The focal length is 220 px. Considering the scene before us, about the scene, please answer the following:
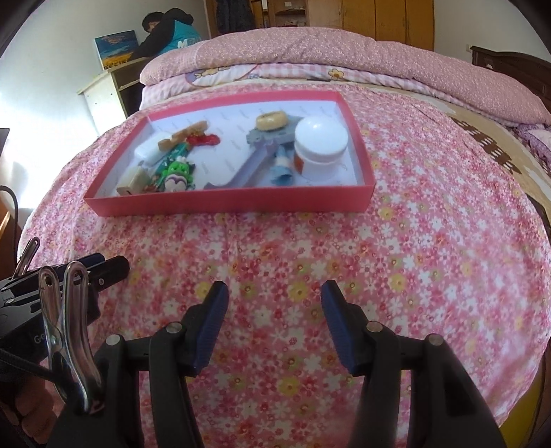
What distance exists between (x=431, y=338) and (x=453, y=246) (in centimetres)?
11.4

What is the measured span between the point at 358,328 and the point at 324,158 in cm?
11.6

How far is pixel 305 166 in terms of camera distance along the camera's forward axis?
0.554 ft

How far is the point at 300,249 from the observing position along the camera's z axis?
0.149 metres

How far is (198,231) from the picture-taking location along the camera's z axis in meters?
0.166

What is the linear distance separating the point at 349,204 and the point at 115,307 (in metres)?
0.204

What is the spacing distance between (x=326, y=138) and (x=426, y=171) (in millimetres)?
119

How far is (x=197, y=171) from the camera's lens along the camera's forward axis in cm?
20.4

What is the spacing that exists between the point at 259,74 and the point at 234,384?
77.5 cm

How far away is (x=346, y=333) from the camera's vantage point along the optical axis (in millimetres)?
75

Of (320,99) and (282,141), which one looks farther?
(320,99)

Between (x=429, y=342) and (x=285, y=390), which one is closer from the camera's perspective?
(x=429, y=342)

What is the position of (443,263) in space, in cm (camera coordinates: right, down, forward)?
(12.9, 2.9, 12.8)

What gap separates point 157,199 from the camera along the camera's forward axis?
0.157m

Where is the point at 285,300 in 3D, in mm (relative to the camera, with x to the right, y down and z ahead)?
(6, 48, 132)

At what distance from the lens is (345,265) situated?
0.140 m

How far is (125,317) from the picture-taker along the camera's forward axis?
0.418ft

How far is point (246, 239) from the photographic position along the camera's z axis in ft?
0.518

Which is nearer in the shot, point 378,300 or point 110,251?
point 378,300

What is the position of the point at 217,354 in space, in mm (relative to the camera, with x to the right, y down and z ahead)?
(-36, 81, 115)

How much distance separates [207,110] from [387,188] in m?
0.246

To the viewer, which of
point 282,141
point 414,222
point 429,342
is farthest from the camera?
point 282,141

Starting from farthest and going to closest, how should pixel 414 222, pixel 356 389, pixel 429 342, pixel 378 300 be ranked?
pixel 414 222
pixel 378 300
pixel 356 389
pixel 429 342
